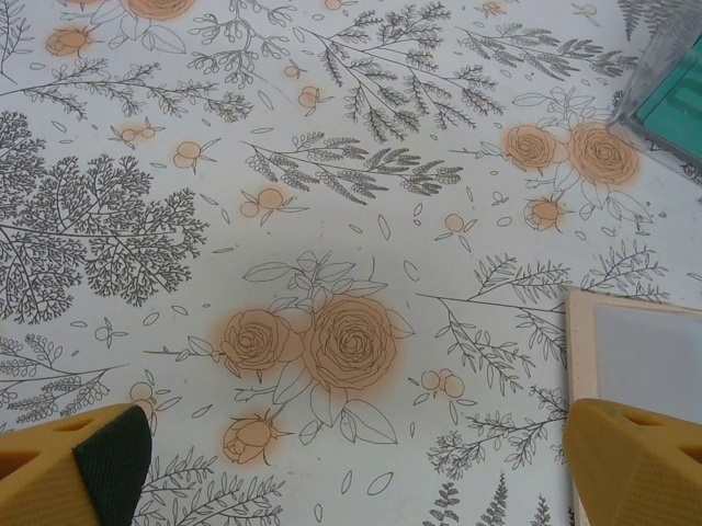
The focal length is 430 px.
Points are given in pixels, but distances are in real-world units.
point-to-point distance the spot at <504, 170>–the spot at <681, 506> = 185 millimeters.
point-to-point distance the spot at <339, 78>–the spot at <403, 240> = 98 millimeters.
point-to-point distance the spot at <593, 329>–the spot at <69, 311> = 229 millimeters.
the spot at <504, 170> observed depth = 224 millimeters.
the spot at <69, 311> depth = 183 millimeters.
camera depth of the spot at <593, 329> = 191 millimeters.
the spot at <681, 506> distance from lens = 62 millimeters.
